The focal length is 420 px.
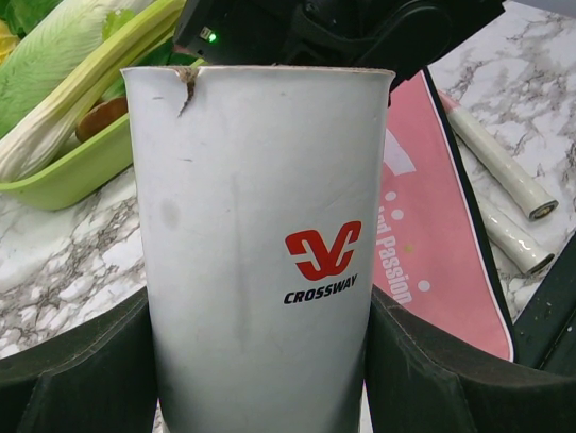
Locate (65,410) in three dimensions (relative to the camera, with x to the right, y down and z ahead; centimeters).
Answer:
(-3.9, 3.4, 7.1)

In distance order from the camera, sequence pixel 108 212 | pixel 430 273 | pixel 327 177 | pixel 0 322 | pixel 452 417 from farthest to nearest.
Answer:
pixel 108 212
pixel 0 322
pixel 430 273
pixel 327 177
pixel 452 417

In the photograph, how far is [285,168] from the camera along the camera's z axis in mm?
82

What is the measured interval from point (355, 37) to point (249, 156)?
0.631ft

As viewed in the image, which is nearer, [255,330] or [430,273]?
[255,330]

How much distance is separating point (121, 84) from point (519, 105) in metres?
0.484

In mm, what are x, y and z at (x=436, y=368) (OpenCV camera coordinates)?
(27, 27, 73)

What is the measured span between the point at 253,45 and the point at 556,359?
355 mm

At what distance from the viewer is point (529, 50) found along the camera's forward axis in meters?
0.581

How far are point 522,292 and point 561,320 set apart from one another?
0.040m

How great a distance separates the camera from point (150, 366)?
115 mm

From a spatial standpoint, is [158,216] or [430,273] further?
[430,273]

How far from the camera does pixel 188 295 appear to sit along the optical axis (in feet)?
0.301

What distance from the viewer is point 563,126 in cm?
49.8

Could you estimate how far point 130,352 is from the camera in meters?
0.100

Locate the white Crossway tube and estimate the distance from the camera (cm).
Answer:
[259,221], 8.5 cm

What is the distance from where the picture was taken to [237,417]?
0.317 ft

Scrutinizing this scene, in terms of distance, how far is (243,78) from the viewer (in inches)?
2.99
